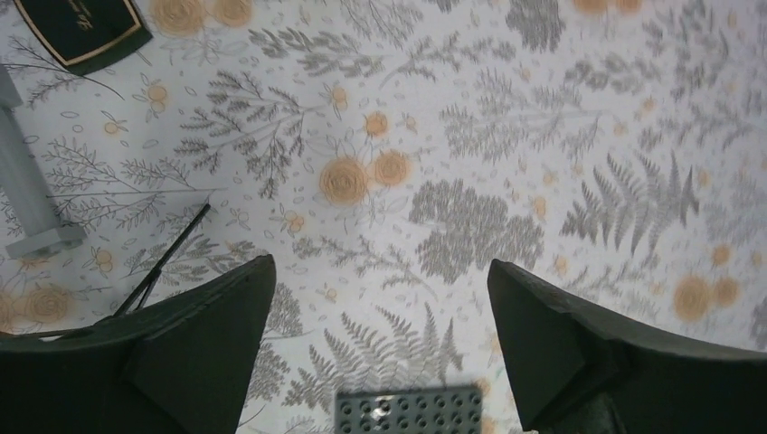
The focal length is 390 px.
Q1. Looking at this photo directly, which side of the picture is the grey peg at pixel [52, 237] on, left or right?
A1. left

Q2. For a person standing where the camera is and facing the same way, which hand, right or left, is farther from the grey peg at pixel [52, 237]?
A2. right

